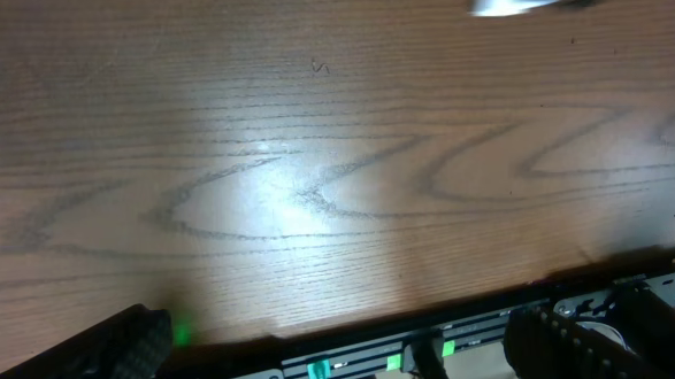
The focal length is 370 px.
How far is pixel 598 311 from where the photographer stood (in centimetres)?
43.1

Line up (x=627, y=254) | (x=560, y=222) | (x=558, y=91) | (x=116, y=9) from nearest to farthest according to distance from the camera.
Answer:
(x=116, y=9)
(x=558, y=91)
(x=560, y=222)
(x=627, y=254)

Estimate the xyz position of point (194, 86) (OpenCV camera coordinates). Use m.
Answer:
(-0.089, -0.064, 0.235)

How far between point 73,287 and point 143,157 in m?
0.127

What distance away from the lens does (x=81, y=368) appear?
6.4 centimetres

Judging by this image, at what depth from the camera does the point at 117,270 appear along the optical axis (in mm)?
287

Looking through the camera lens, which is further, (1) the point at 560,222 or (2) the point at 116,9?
(1) the point at 560,222

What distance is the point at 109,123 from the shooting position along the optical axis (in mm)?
234

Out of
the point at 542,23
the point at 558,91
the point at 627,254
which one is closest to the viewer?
the point at 542,23

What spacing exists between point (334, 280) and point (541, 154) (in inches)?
8.54

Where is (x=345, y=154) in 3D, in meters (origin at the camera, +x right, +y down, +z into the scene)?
(0.006, -0.026, 0.283)

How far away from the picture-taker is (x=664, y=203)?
40.4 centimetres

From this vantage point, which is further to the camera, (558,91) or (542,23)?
(558,91)

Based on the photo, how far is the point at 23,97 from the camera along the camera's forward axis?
21.6cm

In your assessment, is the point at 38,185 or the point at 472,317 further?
the point at 472,317

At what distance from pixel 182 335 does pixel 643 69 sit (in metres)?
0.461

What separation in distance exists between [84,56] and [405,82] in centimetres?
19.9

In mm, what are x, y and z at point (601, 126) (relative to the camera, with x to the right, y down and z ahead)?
(235, -56, 327)

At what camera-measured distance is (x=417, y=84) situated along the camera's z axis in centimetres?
26.8

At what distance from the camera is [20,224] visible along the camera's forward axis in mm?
252

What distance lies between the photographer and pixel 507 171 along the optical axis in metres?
0.328

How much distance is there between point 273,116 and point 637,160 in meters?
0.353

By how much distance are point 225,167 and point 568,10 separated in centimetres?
27.0
